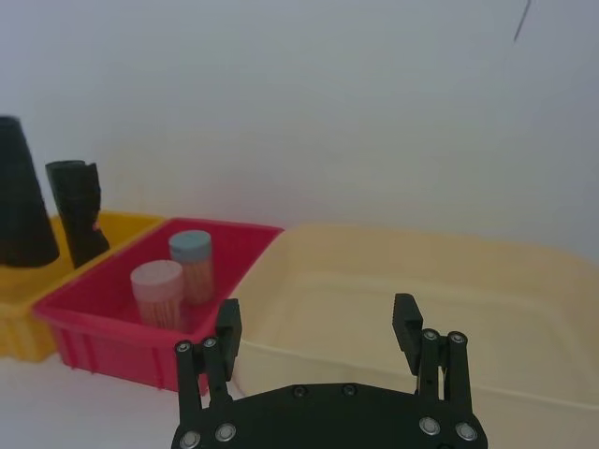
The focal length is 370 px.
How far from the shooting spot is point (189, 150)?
55.9cm

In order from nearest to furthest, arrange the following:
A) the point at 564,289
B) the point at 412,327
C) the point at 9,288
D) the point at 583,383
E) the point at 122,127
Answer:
the point at 412,327 < the point at 583,383 < the point at 564,289 < the point at 9,288 < the point at 122,127

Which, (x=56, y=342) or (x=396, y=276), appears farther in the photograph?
(x=396, y=276)

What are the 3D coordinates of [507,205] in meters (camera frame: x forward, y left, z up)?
(0.450, -0.254, 0.024)

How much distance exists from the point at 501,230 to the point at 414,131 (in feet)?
0.547

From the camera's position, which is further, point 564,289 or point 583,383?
point 564,289

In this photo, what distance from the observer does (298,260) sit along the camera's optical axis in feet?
1.578

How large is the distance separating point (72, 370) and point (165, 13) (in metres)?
0.449

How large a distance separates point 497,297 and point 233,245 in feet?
1.132

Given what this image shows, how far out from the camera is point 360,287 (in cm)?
46.6

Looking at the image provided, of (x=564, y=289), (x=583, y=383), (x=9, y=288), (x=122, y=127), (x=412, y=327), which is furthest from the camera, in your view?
(x=122, y=127)

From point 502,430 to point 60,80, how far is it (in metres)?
0.707

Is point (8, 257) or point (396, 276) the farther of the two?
point (396, 276)

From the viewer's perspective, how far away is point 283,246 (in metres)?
0.455

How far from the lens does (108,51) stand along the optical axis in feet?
1.743

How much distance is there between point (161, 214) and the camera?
614 mm

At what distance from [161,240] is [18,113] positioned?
0.379m

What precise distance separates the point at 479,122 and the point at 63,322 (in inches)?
18.69

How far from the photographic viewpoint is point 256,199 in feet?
1.827

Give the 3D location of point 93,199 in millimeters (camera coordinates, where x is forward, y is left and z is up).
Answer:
(465, 265, 32)

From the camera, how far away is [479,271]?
443 millimetres

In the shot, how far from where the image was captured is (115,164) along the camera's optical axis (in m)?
0.604

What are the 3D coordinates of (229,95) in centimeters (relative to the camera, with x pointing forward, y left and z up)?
(50.8, 9.9, 17.9)
